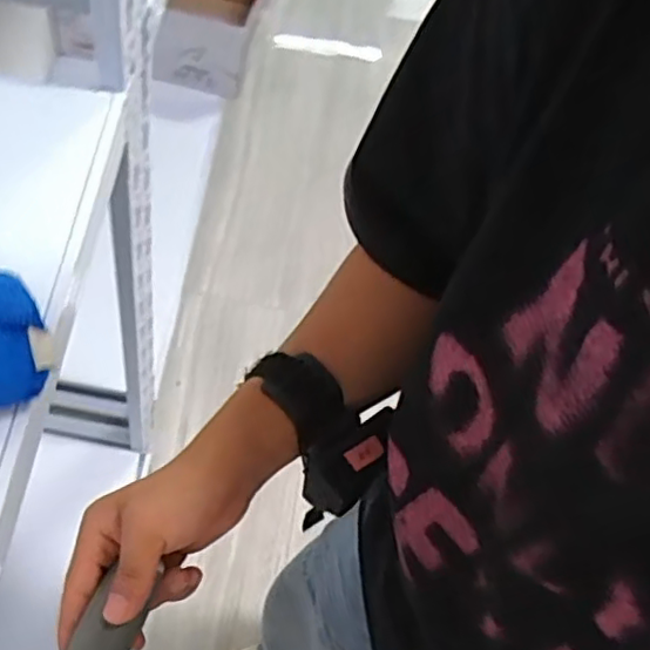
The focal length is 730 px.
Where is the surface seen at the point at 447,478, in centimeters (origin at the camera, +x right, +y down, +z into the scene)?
(5.8, 7.8, 37.4)

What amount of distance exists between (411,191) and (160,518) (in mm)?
219

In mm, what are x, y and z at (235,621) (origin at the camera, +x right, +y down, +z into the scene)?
(-162, 547, 1271)

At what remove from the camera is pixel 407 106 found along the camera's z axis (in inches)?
16.41

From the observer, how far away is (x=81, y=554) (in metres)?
0.366

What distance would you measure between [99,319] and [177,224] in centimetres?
55.1

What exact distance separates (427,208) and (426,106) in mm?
50

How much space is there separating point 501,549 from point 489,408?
2.55 inches

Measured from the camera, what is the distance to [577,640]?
329 mm

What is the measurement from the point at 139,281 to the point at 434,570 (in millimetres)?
596

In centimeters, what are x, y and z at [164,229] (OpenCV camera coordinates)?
(-37.1, -21.1, 167.4)

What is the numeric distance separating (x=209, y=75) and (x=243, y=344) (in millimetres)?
590

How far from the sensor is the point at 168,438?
138.3 cm

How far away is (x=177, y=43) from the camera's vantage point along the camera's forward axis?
1585 millimetres

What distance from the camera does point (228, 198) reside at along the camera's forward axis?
174.2 centimetres

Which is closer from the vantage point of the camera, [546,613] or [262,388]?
[546,613]

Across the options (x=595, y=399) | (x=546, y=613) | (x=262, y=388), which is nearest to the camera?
(x=595, y=399)

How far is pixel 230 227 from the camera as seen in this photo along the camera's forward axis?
1.695 meters

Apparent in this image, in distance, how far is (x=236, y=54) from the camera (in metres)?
1.716

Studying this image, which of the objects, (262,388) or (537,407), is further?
(262,388)

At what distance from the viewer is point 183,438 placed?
1.449 m

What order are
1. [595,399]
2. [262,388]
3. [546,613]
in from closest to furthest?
[595,399]
[546,613]
[262,388]
